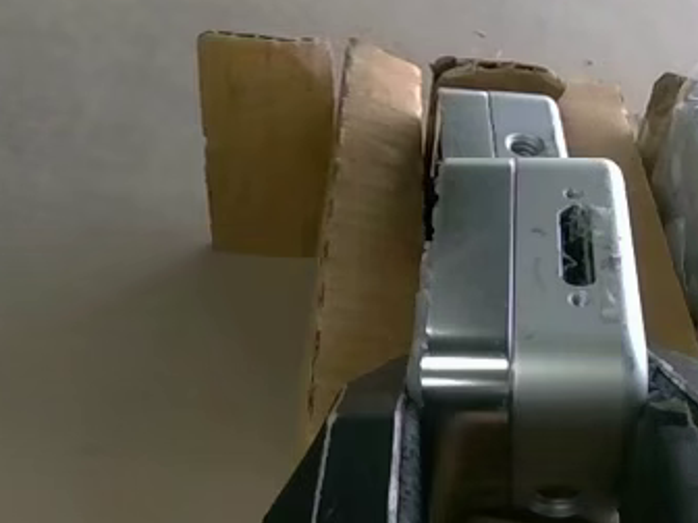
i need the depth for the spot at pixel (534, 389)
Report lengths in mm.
77

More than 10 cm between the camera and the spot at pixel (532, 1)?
Yep.

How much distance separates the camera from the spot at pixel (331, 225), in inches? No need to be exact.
5

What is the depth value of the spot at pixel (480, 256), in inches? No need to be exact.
4

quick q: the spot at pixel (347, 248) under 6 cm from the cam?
Nope.

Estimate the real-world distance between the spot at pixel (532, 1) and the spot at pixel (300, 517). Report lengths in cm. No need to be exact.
24

